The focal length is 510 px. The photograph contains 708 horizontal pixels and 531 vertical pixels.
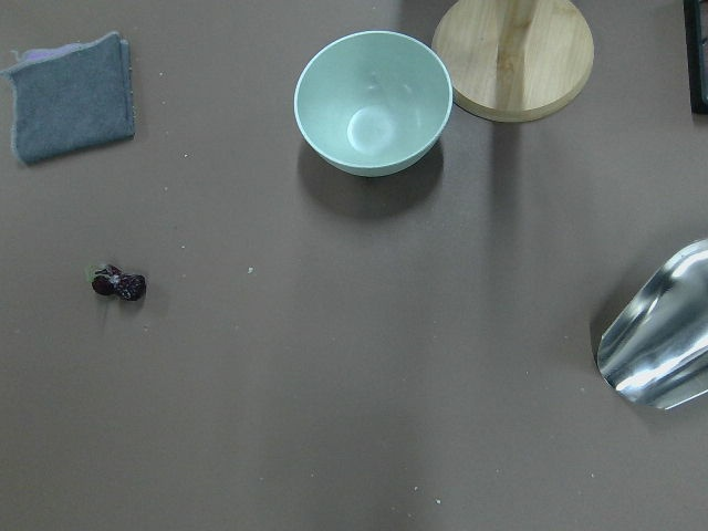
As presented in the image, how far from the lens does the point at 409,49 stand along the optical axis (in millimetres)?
450

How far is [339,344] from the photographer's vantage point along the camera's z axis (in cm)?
43.5

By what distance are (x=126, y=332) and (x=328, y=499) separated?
22.8cm

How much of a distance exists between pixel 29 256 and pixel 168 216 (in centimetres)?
14.1

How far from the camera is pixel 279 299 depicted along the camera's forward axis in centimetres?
45.2

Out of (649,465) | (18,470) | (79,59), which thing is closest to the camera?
(649,465)

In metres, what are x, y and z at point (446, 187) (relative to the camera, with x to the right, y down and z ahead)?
(0.083, -0.069, 0.464)

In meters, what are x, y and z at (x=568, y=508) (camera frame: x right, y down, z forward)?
(0.160, 0.184, 0.383)

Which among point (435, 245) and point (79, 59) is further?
point (79, 59)

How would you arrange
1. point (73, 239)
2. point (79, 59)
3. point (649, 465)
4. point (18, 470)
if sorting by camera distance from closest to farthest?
point (649, 465), point (18, 470), point (73, 239), point (79, 59)

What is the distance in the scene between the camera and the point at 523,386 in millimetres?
410

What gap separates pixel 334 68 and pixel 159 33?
22.0 cm

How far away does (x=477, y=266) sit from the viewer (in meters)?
0.44

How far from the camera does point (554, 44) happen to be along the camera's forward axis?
1.572 feet

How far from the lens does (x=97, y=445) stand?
0.43 meters

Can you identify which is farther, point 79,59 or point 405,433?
point 79,59

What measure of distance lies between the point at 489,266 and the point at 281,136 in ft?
0.76

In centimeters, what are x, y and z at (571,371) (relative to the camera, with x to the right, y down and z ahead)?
(17.3, 8.6, 41.0)

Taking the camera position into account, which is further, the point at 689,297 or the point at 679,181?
the point at 679,181

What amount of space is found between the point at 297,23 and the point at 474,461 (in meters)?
0.45

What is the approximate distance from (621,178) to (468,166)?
0.13 m

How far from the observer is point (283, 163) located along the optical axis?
48.8cm

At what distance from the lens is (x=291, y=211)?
47.3 centimetres
